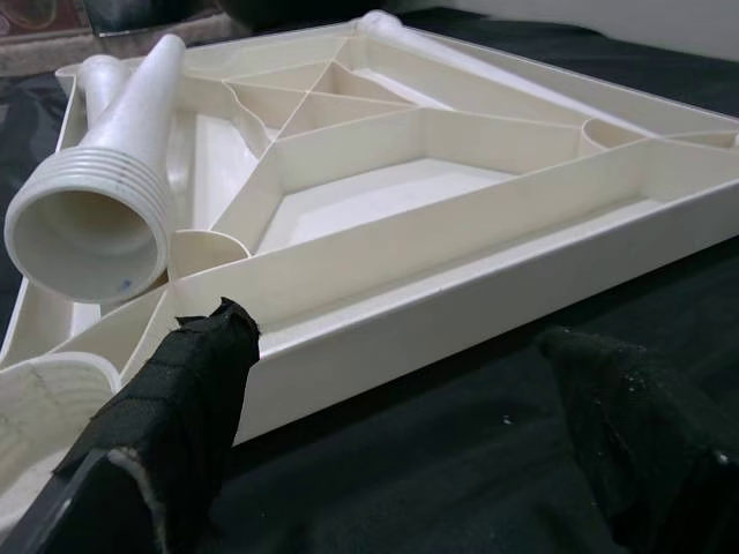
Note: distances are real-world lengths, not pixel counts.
The spot at pixel <198, 266> and the spot at pixel <442, 271> are 10.5 cm apart.
Measured in 3D, the distance from the spot at pixel <113, 154> to the spot at pixel <659, 283> is 22.5 cm.
The spot at pixel <198, 266> appears at a camera distance of 19.6 cm.
The distance between the lens and the spot at pixel <113, 154> is 17.2 cm.
In this photo, of the spot at pixel <442, 271> and the spot at pixel <515, 334>, the one closer to the camera is the spot at pixel <515, 334>.
In this photo, of the spot at pixel <659, 283> and the spot at pixel <320, 533>, the one closer to the camera is the spot at pixel <320, 533>.
Measured from the camera, the spot at pixel <326, 413> is 16.2 cm away.
